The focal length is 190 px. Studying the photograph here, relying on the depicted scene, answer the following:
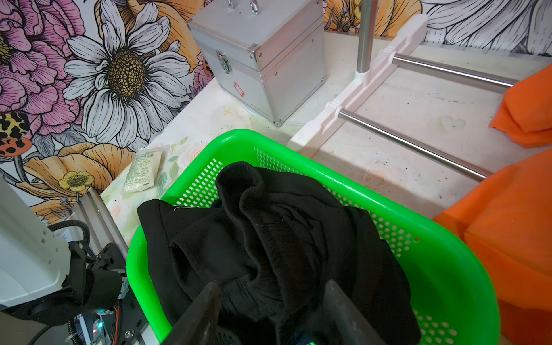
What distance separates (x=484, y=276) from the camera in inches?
6.36

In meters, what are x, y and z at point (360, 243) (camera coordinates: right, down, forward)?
(0.087, 0.058, 0.188)

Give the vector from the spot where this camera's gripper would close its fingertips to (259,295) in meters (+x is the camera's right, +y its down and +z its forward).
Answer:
(-0.011, 0.048, 0.083)

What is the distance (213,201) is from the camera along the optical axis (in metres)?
0.354

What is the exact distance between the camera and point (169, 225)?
0.800ft

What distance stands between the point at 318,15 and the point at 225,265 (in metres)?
0.396

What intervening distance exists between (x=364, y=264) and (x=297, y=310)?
0.234ft

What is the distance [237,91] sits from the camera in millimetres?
469

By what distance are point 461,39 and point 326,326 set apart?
1.880 ft

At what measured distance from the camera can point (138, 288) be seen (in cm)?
24.1

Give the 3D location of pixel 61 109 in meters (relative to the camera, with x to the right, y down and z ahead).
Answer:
(-0.460, -0.146, 0.424)

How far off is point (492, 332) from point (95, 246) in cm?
63.8

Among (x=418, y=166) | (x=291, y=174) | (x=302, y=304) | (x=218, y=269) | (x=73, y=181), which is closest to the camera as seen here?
(x=302, y=304)

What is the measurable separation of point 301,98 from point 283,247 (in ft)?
1.112

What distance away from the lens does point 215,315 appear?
87 millimetres

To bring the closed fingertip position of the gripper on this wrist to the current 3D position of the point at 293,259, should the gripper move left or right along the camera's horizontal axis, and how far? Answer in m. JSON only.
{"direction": "right", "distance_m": 0.021}

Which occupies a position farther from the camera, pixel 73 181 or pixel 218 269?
pixel 73 181

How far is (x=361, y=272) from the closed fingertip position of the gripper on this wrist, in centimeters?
11.5

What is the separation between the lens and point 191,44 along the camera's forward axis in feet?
1.817

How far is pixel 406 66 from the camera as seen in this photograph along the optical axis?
0.383 meters

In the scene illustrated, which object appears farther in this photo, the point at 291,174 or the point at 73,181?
the point at 73,181

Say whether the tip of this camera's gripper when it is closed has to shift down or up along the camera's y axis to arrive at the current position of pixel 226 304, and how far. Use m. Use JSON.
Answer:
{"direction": "down", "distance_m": 0.065}

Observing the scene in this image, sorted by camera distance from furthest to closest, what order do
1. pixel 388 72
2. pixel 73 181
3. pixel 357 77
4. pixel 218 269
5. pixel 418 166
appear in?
pixel 73 181, pixel 388 72, pixel 357 77, pixel 418 166, pixel 218 269

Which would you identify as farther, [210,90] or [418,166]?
[210,90]

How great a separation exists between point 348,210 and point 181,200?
0.254m

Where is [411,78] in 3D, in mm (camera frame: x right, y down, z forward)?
(282, -191, 386)

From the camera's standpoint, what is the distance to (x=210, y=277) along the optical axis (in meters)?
0.209
